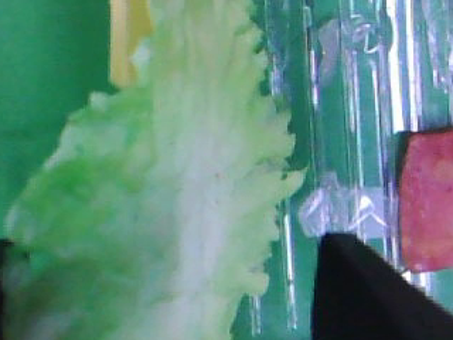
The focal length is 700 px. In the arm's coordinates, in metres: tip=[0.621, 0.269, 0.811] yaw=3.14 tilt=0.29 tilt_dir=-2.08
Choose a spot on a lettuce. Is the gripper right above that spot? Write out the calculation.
Lettuce: at (142, 228)
Where the gripper would land: (169, 284)
Offset right in the image ≈ -0.005 m
Offset up in the image ≈ 0.011 m
Image right, in the arm's axes = (cos(yaw), sin(yaw)) = (cos(3.14), sin(3.14)) = (-1.000, 0.002)
Image up, in the arm's axes = (-sin(yaw), cos(yaw)) = (-0.002, -1.000)
Move = offset right × image right + offset up × image up = -0.005 × (-1.000, 0.002) + 0.011 × (-0.002, -1.000) = (0.005, -0.011) m
New position = tip + move = (0.621, 0.269) + (0.005, -0.011) = (0.626, 0.258) m
Length of the move = √(0.005² + (-0.011)²) = 0.012 m
Lined up (within 0.02 m)? 0.012 < 0.02, so yes
